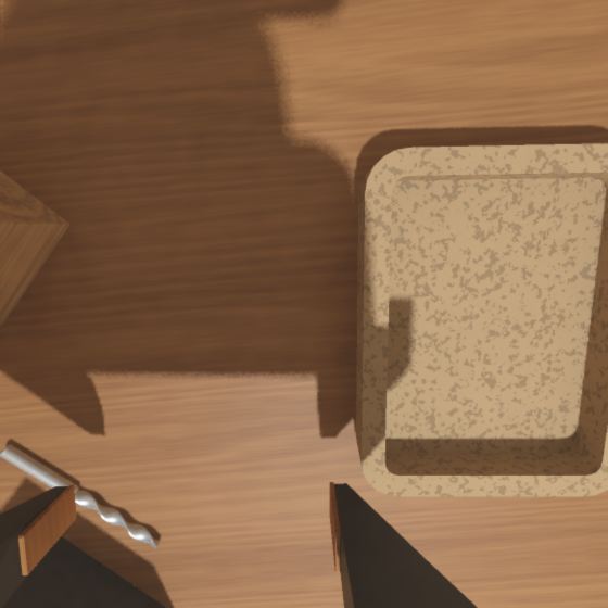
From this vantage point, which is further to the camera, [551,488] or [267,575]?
[267,575]

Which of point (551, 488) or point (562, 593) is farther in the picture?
point (562, 593)

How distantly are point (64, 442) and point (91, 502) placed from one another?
0.02m

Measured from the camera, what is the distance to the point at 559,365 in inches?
4.86

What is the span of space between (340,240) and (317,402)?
0.05 meters

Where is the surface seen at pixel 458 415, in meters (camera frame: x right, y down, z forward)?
(0.049, 0.035, 0.127)

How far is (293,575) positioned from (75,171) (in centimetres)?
15.2

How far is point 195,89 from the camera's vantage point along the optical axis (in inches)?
4.48

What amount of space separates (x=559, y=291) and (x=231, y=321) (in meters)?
0.10

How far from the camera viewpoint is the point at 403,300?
12.1cm

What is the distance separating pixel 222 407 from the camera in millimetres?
132

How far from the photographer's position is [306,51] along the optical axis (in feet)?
0.36

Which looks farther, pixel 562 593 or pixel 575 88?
pixel 562 593

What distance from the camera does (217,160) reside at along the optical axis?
0.384 feet

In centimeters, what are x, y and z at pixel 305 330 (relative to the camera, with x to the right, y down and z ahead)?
(0.1, 0.8, 12.6)

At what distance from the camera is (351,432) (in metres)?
0.13

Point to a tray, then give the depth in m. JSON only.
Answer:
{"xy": [484, 321], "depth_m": 0.121}

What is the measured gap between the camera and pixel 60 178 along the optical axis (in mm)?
119
